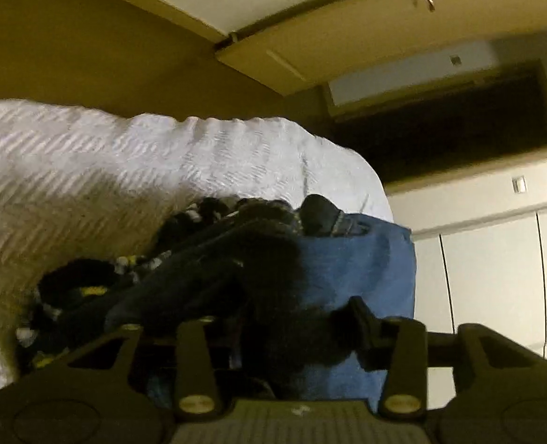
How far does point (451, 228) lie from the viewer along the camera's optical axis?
1879 millimetres

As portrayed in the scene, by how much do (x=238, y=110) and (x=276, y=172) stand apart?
1.209 m

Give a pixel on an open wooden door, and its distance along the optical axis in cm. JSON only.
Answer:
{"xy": [402, 28], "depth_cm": 142.4}

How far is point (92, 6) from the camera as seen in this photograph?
0.887 meters

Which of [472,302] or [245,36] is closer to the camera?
[245,36]

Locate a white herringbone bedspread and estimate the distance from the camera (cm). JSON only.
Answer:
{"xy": [50, 183], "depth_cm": 17.5}

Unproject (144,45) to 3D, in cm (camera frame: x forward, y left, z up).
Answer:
(109.7, 46.5, 62.3)

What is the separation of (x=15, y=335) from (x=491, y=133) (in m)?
3.148

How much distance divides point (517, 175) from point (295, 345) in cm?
210.0

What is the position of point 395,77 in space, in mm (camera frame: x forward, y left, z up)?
(2713, -1000, 1231)

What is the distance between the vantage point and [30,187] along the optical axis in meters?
0.162

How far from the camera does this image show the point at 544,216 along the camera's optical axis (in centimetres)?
164.9

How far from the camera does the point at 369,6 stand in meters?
1.228

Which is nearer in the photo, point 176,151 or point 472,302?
point 176,151

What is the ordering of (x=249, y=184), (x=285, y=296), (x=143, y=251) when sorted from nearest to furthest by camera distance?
(x=285, y=296) → (x=143, y=251) → (x=249, y=184)

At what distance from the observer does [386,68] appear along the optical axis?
2.719m

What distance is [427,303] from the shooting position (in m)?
1.943

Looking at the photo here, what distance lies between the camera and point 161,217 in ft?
0.893

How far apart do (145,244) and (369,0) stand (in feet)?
4.532
